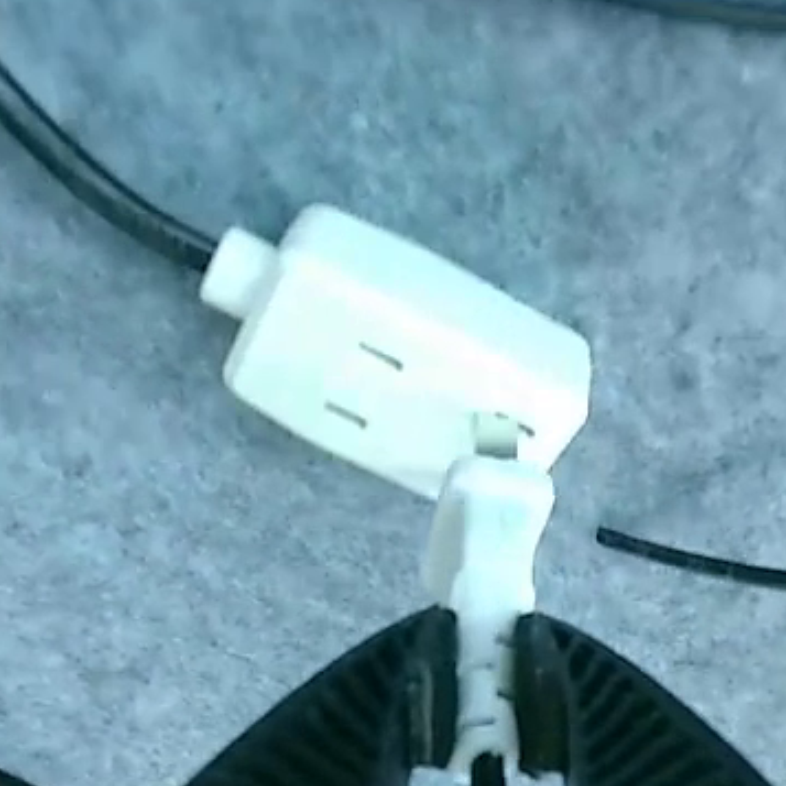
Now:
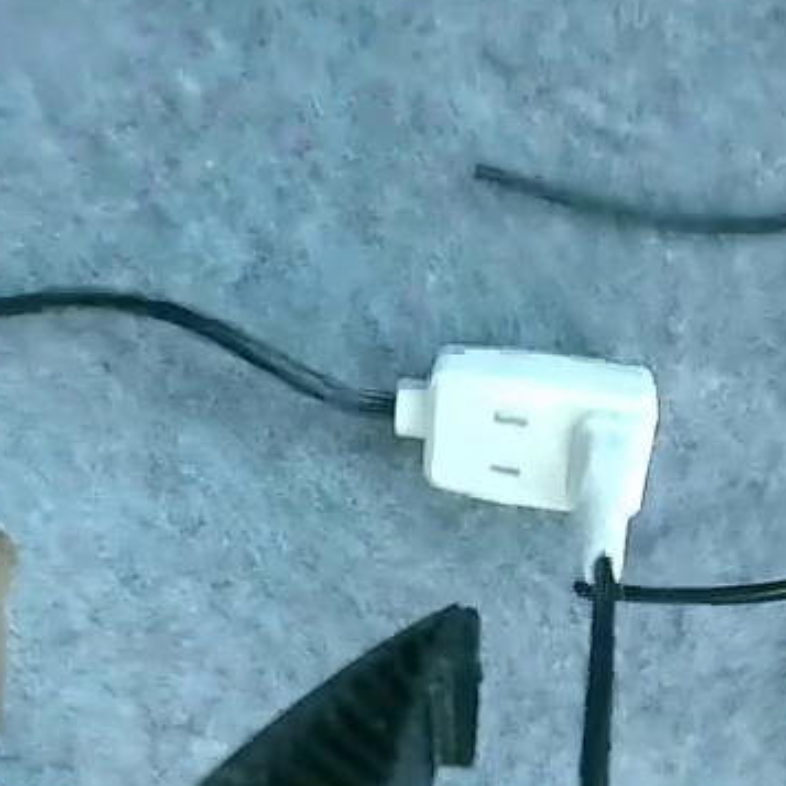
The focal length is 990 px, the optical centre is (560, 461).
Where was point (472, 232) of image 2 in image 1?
[417, 45]
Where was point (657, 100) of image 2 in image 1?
out of view
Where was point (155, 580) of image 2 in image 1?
[48, 526]
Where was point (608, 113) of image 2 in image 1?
out of view
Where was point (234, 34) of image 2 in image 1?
out of view
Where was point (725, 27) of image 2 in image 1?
out of view
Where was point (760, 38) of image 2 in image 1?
out of view
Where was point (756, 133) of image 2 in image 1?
out of view
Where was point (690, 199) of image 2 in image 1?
out of view
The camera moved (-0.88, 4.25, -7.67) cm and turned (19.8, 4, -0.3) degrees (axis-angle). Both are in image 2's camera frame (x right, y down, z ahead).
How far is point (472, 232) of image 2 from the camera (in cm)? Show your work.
In image 1: (417, 45)
Lens distortion: small
Corrected for the turn = (417, 45) rotated by (-19.8, -4, 0.3) degrees = (360, 406)
Disparity in y = 406 − 232 = 174 px
Pixels from centre = 406 − 461 = -55 px
Depth = (focal length × move down − pixels from centre × move ahead) ÷ disparity = (990 × 4.25 − (-55) × (-7.67)) ÷ 174 = (4207.5 − 421.85) ÷ 174 = 3785.65 ÷ 174 = 21.8 cm
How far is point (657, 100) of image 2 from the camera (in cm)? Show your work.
In image 1: out of view, so can't triangulate
Depth ≈ 21.0 cm
